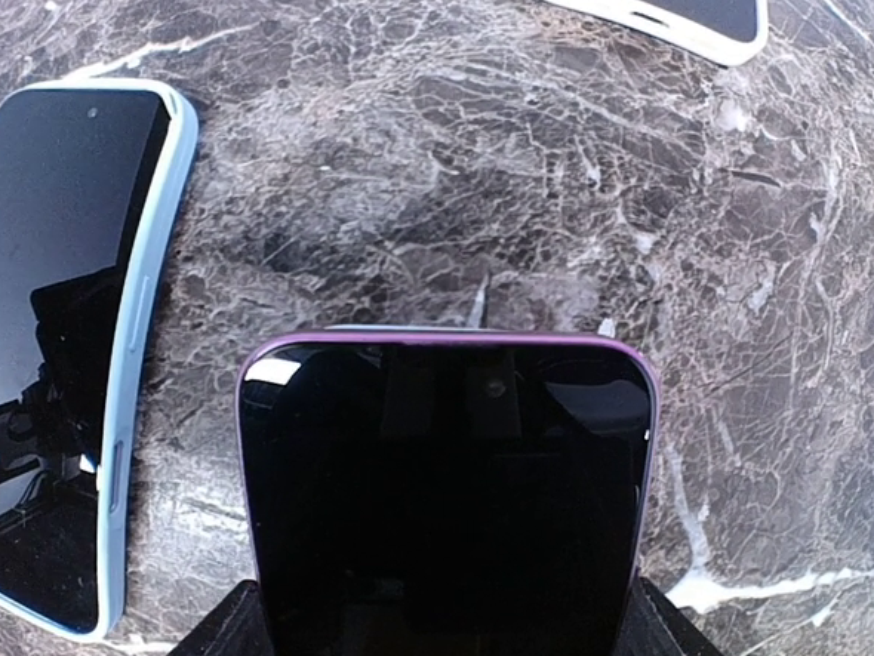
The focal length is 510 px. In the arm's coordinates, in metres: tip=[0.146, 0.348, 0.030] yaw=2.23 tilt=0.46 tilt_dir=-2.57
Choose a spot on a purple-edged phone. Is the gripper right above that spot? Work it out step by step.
Purple-edged phone: at (448, 499)
Spot straight below the gripper: (442, 611)
Error right in the picture ≈ 0.000 m
Error up in the picture ≈ 0.025 m
Picture right, in the arm's axes = (cos(yaw), sin(yaw)) = (cos(2.23), sin(2.23)) = (-0.612, 0.790)
Picture up, in the arm's axes = (-sin(yaw), cos(yaw)) = (-0.790, -0.612)
Move = error right × picture right + error up × picture up = 0.000 × (-0.612, 0.790) + 0.025 × (-0.790, -0.612) = (-0.020, -0.015) m
New position = tip + move = (0.146, 0.348) + (-0.020, -0.015) = (0.126, 0.333) m
Length of the move = √((-0.020)² + (-0.015)²) = 0.025 m
Lined up (within 0.02 m)? 0.025 ≥ 0.02, so no
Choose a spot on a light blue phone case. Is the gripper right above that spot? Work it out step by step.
Light blue phone case: at (147, 249)
Spot straight below the gripper: (442, 611)
Error right in the picture ≈ -0.067 m
Error up in the picture ≈ 0.076 m
Picture right, in the arm's axes = (cos(yaw), sin(yaw)) = (cos(2.23), sin(2.23)) = (-0.612, 0.790)
Picture up, in the arm's axes = (-sin(yaw), cos(yaw)) = (-0.790, -0.612)
Move = error right × picture right + error up × picture up = -0.067 × (-0.612, 0.790) + 0.076 × (-0.790, -0.612) = (-0.019, -0.099) m
New position = tip + move = (0.146, 0.348) + (-0.019, -0.099) = (0.127, 0.249) m
Length of the move = √((-0.019)² + (-0.099)²) = 0.101 m
Lined up (within 0.02 m)? 0.101 ≥ 0.02, so no
